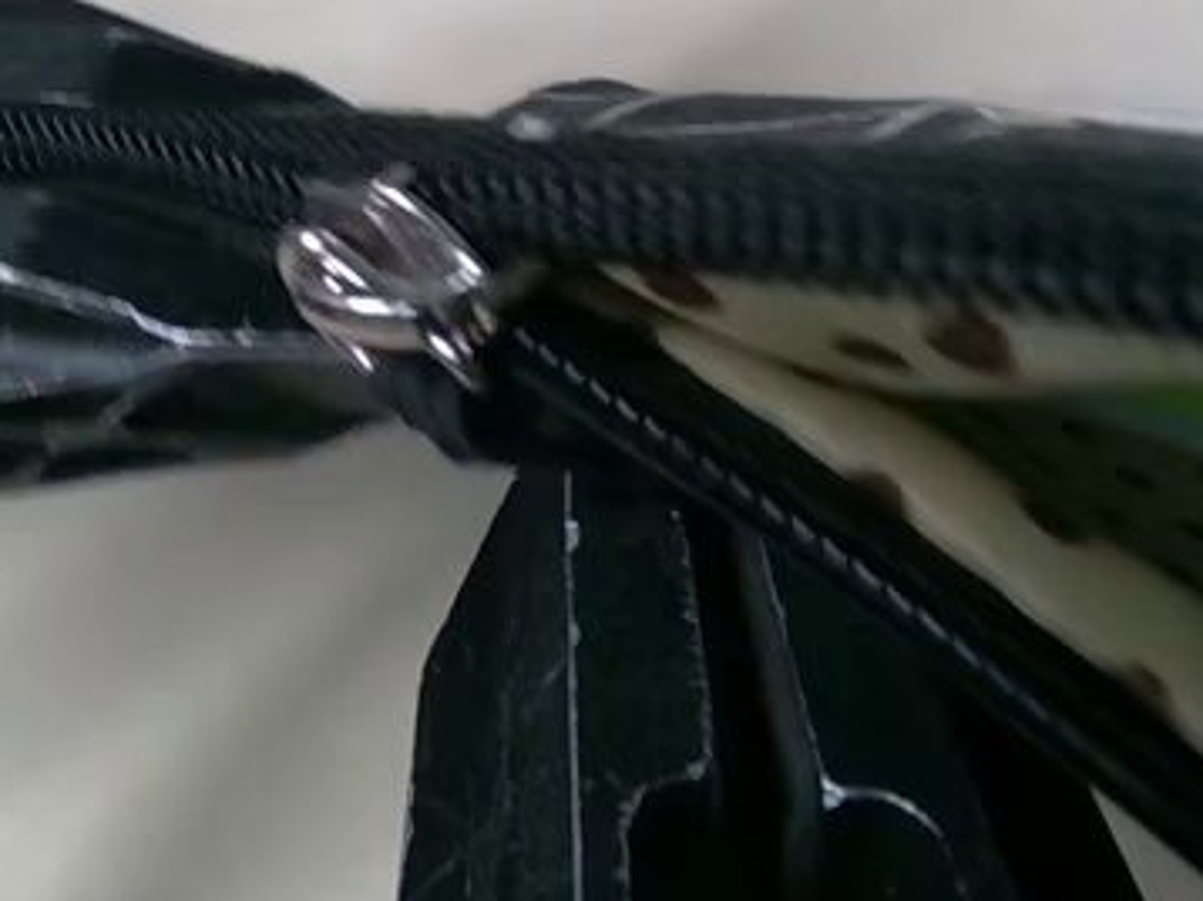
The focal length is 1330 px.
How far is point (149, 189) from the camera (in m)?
0.07
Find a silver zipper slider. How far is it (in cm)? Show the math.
Location: (381, 277)
Opposite edges: (310, 198), (483, 376)
Span in the image = sqrt((483 - 310)^2 + (376 - 198)^2) = 248 px
Physical span: about 1.2 cm
Distance = focal length * physical span / span in the image = 1330 * 1.2 / 248 = 6.4 cm
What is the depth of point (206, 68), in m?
0.08
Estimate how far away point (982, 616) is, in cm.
5.8
